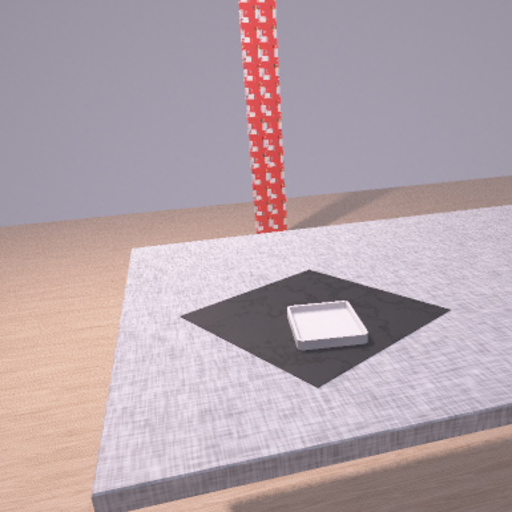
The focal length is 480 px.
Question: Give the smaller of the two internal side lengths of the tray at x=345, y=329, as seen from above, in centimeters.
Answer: 9 centimetres

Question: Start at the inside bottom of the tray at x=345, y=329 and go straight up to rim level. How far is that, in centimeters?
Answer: 1 centimetre

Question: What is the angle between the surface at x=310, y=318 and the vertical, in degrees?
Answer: 90°

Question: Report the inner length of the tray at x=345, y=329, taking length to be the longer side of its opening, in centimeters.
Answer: 11 centimetres

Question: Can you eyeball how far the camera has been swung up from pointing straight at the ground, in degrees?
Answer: 73°

